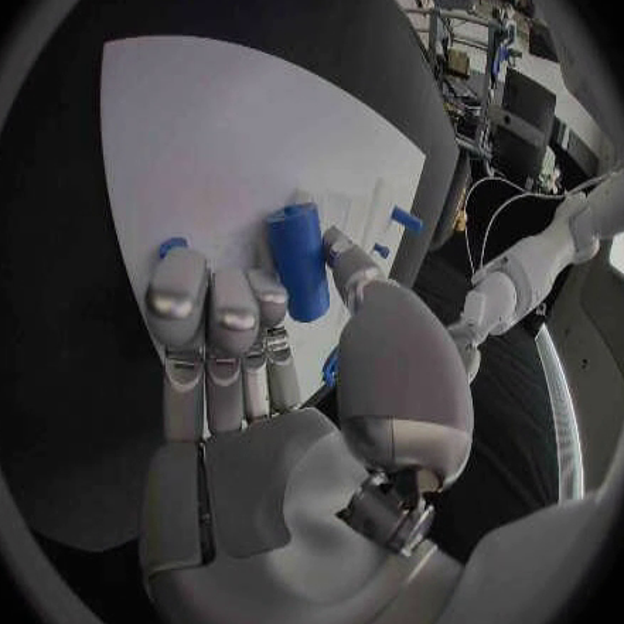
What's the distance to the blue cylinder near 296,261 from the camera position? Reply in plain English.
118 mm.
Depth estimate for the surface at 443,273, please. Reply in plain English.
The surface at 443,273 sits about 1912 mm away.
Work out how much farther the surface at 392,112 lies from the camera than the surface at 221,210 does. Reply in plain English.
55 mm more distance.
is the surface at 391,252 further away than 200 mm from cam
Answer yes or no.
yes
